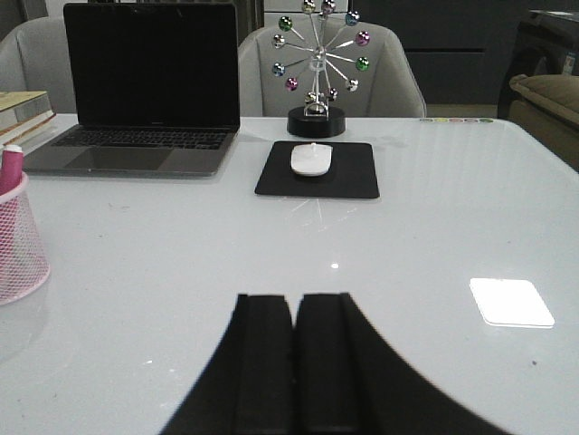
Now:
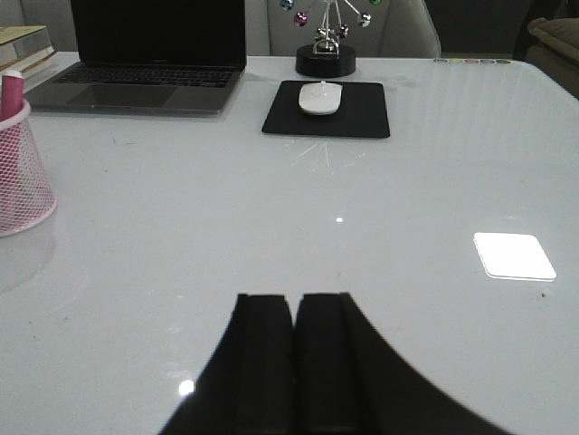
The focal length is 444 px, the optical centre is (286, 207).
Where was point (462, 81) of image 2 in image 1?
[448, 140]
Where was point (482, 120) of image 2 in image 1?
[468, 180]
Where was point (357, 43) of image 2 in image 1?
[346, 105]
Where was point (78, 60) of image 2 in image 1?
[76, 122]
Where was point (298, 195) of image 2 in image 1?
[291, 259]
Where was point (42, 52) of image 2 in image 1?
[41, 115]
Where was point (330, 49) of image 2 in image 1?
[320, 111]
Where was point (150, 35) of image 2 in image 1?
[147, 100]
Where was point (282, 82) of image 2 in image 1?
[275, 143]
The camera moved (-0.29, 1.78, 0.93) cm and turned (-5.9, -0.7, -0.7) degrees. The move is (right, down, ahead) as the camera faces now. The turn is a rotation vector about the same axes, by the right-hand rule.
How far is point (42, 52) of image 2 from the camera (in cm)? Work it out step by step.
Match in image 1: (41, 115)
Lens distortion: small
Without the rotation = (41, 115) rotated by (5.9, 0.7, 0.7) degrees = (43, 64)
Parallax in y = 64 − 52 = 12 px
Pixels from centre = 64 − 207 = -143 px
Depth = (focal length × move down − pixels from centre × move ahead) / parallax = (444 × 1.78 − (-143) × 0.93) / 12 = (790.32 − (-132.99)) / 12 = 923.31 / 12 = 76.9 cm
